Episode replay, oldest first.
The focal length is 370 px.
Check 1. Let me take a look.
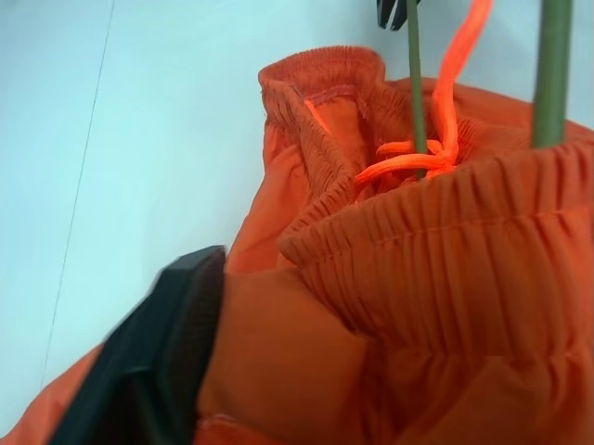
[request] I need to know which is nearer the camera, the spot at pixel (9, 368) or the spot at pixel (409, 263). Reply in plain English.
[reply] Out of the spot at pixel (9, 368) and the spot at pixel (409, 263), closest to the camera is the spot at pixel (409, 263).
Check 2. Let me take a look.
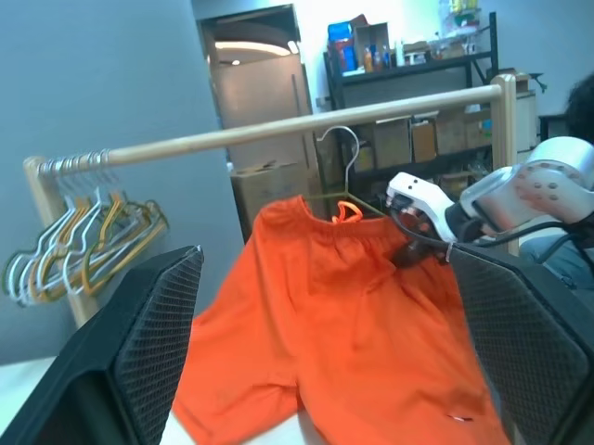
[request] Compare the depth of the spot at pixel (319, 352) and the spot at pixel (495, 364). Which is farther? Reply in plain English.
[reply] Depth comparison of the spot at pixel (319, 352) and the spot at pixel (495, 364): the farther is the spot at pixel (319, 352).
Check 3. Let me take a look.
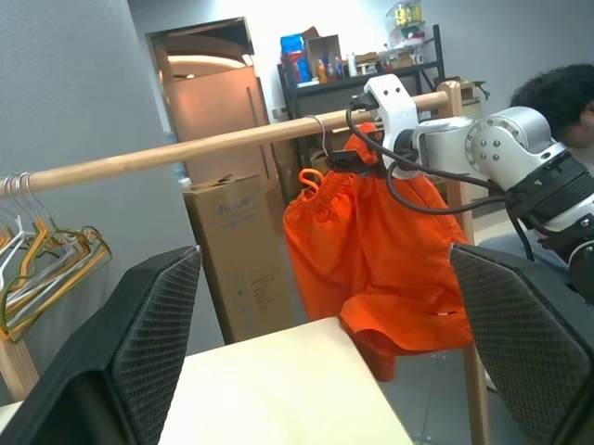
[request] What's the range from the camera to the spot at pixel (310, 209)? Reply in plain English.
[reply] The camera is separated from the spot at pixel (310, 209) by 23.3 inches.
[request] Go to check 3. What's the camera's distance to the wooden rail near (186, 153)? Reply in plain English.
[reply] The wooden rail near (186, 153) is at a depth of 21.1 inches.
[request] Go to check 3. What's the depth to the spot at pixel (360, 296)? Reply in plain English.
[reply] The camera's distance to the spot at pixel (360, 296) comes out to 22.7 inches.
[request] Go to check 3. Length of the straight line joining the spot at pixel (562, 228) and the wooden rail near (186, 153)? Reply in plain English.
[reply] The straight-line distance between the spot at pixel (562, 228) and the wooden rail near (186, 153) is 18.2 inches.
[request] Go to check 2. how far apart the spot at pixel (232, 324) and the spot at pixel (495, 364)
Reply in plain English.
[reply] The distance from the spot at pixel (232, 324) to the spot at pixel (495, 364) is 17.6 inches.
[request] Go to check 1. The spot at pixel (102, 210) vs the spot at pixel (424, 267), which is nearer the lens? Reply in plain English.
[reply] When the spot at pixel (102, 210) and the spot at pixel (424, 267) are compared by distance to the camera, the closer is the spot at pixel (424, 267).
